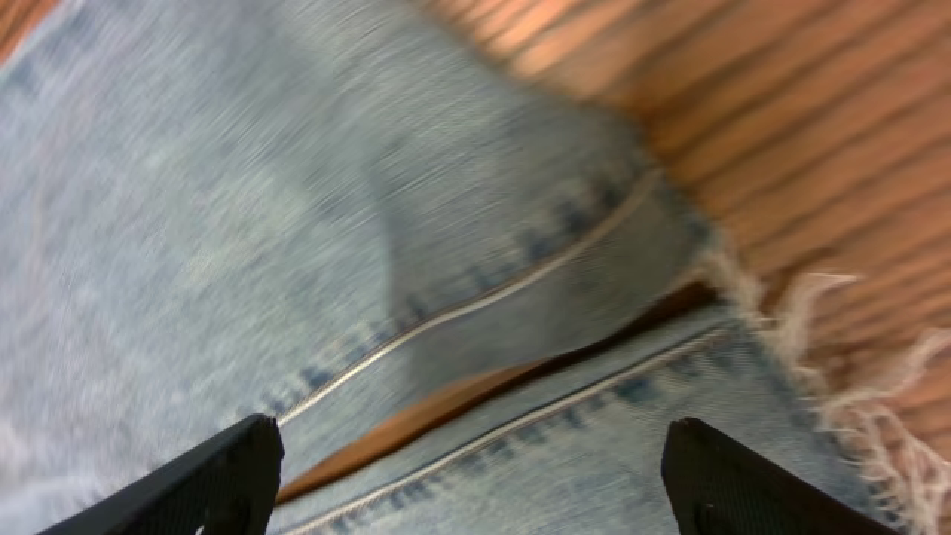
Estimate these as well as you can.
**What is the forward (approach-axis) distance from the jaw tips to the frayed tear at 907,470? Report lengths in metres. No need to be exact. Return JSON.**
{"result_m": 0.02}

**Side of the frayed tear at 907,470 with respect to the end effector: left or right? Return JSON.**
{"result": "right"}

